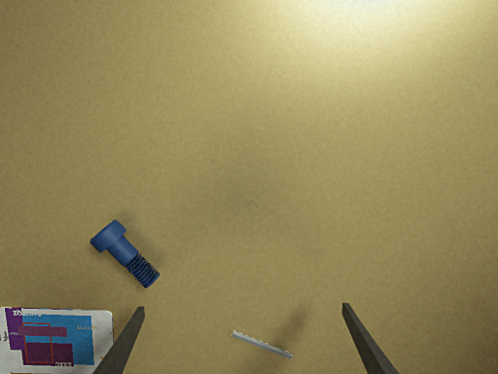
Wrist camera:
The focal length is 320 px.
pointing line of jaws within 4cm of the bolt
nope
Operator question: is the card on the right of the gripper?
nope
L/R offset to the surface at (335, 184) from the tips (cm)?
4.5 to the right
